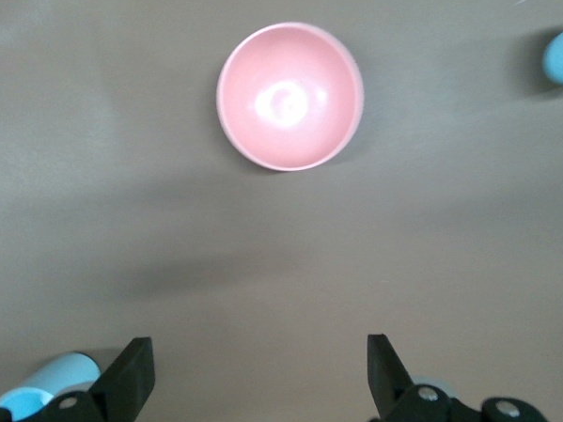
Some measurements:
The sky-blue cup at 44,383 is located 33 cm from the end effector's fingertips.
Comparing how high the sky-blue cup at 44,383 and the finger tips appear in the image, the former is lower.
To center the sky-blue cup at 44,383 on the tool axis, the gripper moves 23 cm to the left and 14 cm down.
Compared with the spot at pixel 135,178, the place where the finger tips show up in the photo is lower.
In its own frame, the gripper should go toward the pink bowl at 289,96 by 2 cm to the right and 15 cm up.
